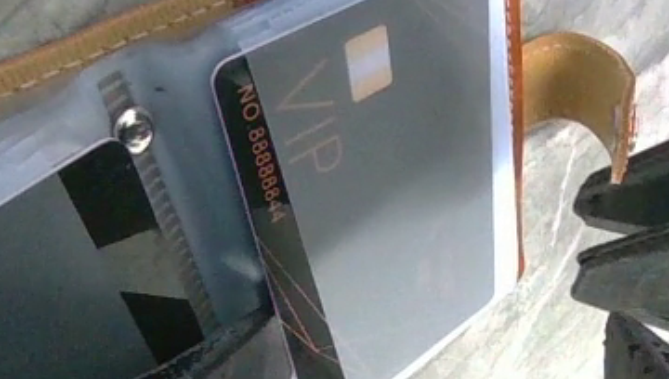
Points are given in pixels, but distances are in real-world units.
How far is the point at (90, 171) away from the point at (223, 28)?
26 mm
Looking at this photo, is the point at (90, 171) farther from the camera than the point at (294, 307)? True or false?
false
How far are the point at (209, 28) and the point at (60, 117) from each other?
23 mm
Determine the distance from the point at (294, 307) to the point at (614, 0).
108 mm
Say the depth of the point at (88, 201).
111 mm
